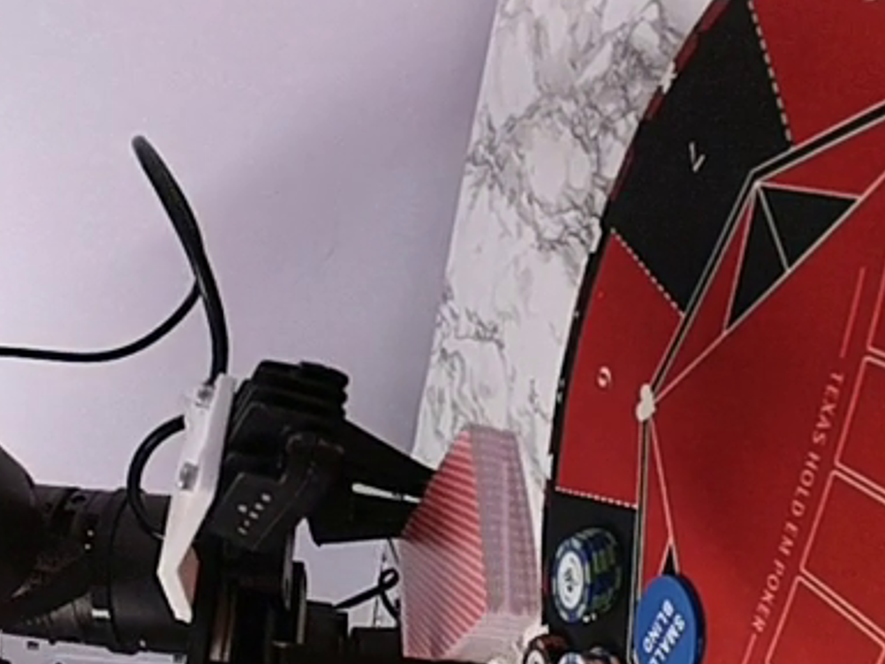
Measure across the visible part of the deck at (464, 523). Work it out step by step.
True span ≈ 7.3 cm
Edge pixels: (458, 431), (475, 663)
Span in the image = √((475 − 458)² + (663 − 431)²) = 233 px
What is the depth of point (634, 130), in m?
0.388
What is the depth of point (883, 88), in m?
0.222
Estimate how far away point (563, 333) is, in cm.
45.0
